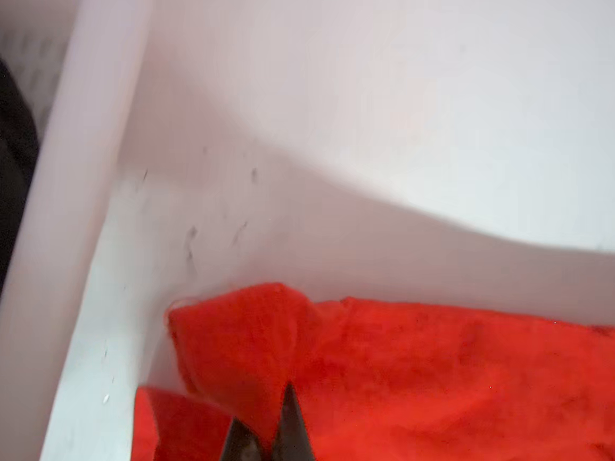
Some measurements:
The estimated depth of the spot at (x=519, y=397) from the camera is 19 centimeters.
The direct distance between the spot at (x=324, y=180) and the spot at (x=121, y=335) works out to 13 centimeters.
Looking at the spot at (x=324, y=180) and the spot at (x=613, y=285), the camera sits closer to the spot at (x=324, y=180).
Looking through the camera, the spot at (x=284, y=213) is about 19 centimeters away.
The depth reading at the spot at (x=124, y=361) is 17 centimeters.
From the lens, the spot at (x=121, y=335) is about 17 centimeters away.
